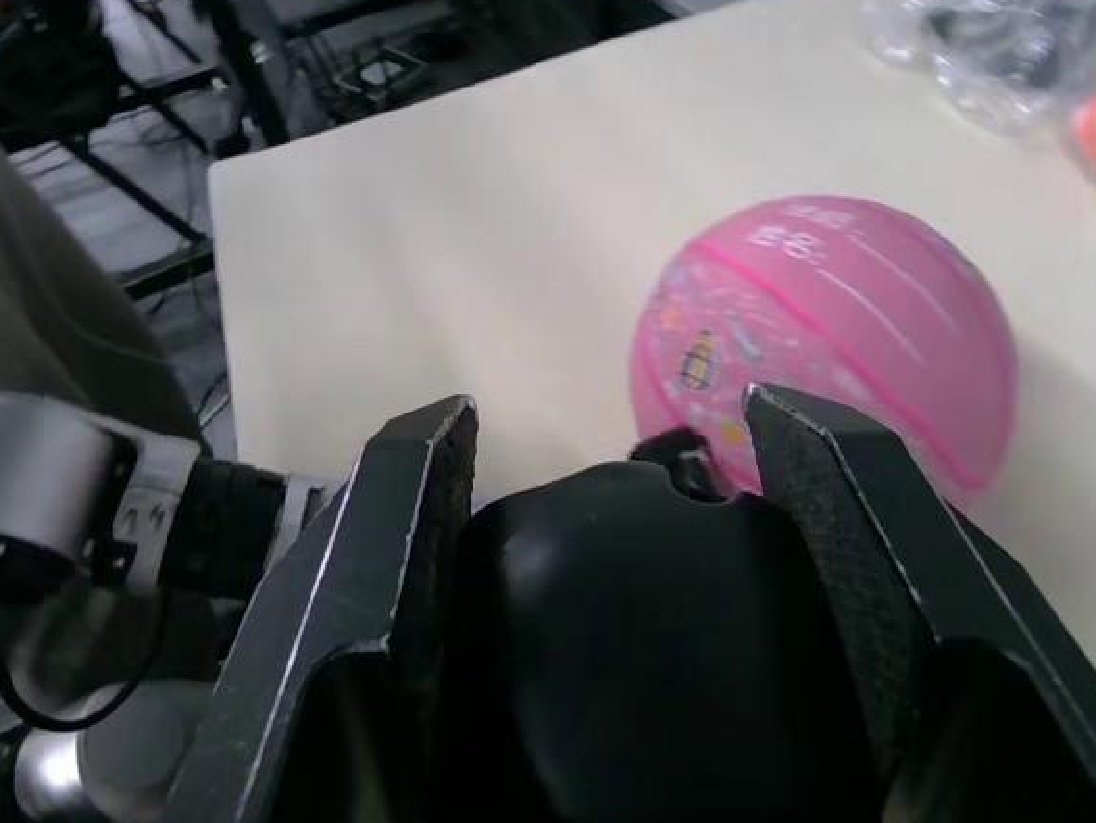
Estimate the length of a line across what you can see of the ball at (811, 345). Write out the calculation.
Physical size ~ 16.1 cm
Edges: (637, 332), (1016, 361)
Size in the image = sqrt((1016 - 637)**2 + (361 - 332)**2) = 380 px
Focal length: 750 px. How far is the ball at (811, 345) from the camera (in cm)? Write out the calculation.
Depth = focal length * physical size / size in the image = 750 * 16.1 / 380 = 31.8 cm
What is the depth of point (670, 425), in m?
0.326
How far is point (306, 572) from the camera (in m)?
0.064
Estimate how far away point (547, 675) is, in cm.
6.8
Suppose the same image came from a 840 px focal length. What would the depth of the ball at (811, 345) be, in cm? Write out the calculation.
Depth = focal length * physical size / size in the image = 840 * 16.1 / 380 = 35.6 cm
